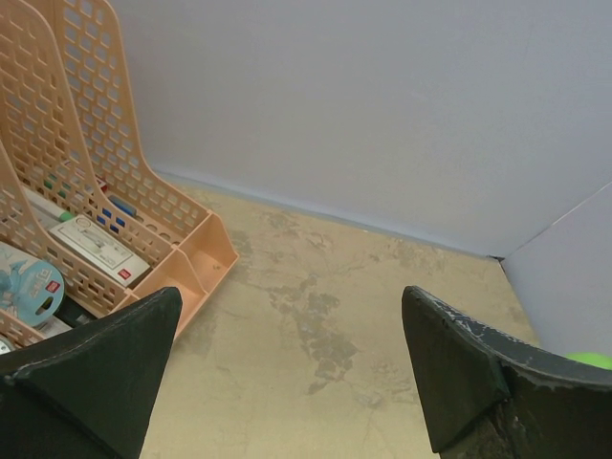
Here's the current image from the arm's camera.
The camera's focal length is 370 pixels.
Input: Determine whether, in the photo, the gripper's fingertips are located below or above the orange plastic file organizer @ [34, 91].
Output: below
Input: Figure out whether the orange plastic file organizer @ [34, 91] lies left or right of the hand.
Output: left
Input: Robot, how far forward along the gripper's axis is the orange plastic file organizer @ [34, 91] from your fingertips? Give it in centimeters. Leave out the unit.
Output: 28.6
